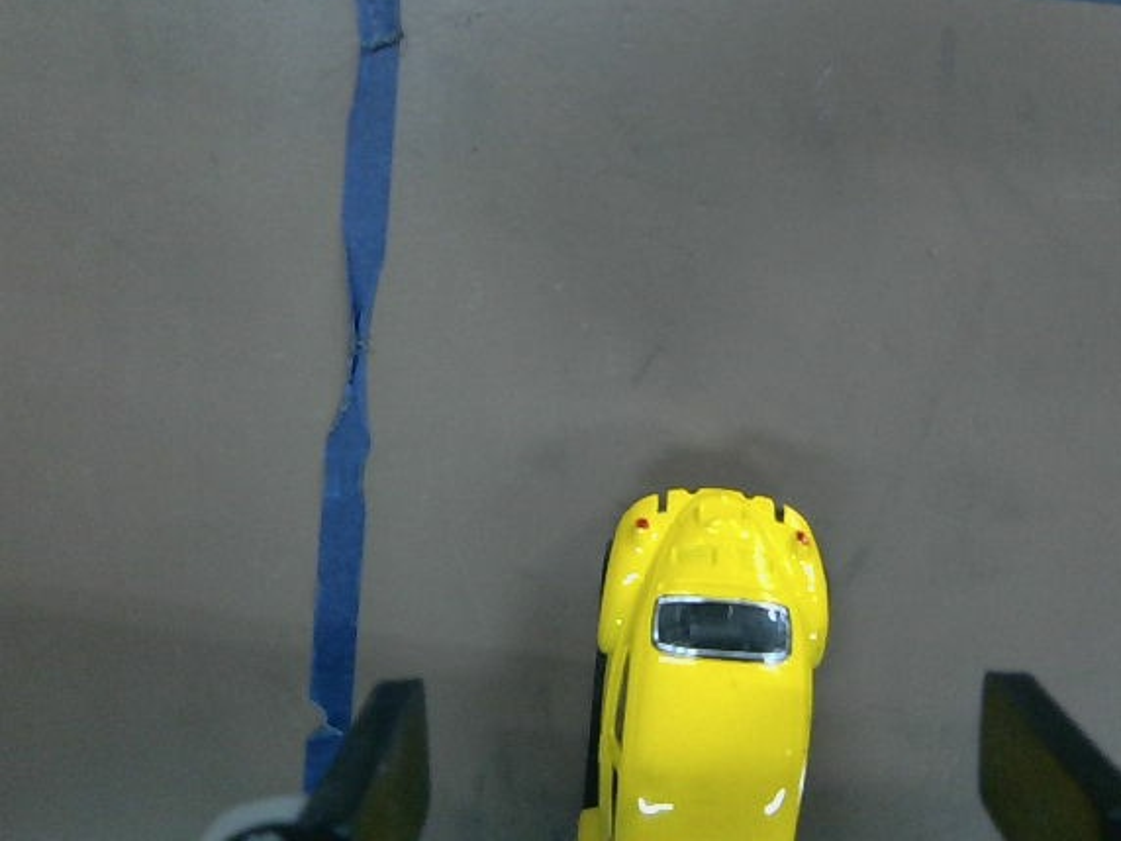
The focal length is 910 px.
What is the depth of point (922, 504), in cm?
20.1
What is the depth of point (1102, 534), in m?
0.200
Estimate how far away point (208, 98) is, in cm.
19.5
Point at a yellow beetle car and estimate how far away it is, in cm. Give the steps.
Position in the image: (712, 630)
Edge pixels: (598, 659), (811, 680)
Span in the image = sqrt((811 - 598)^2 + (680 - 659)^2) = 214 px
Real span ≈ 4.3 cm
Depth = focal length * real span / span in the image = 910 * 4.3 / 214 = 18.3 cm
